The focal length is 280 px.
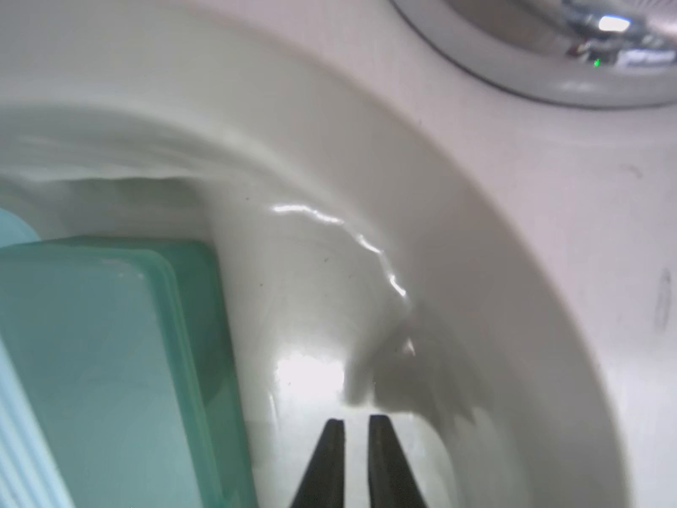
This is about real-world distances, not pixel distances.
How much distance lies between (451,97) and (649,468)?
13.2cm

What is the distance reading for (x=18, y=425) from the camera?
117 millimetres

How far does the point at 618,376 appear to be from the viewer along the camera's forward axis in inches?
3.65

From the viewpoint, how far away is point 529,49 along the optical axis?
0.224 ft

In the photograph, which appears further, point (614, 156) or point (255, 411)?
point (255, 411)

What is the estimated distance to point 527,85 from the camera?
2.88 inches

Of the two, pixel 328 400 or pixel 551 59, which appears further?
pixel 328 400

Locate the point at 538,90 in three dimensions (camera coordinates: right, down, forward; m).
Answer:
(0.049, -0.037, 0.073)

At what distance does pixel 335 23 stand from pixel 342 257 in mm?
62

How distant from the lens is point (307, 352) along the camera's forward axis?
109 mm

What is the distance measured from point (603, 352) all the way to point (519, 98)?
0.251ft

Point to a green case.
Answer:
(100, 352)

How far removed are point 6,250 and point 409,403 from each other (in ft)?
0.470

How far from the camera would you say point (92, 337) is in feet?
0.280

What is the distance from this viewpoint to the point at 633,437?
0.320ft

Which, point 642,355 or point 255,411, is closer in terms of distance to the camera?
point 642,355

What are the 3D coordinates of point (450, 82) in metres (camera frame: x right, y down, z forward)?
(0.030, -0.043, 0.078)

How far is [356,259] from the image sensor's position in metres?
0.097
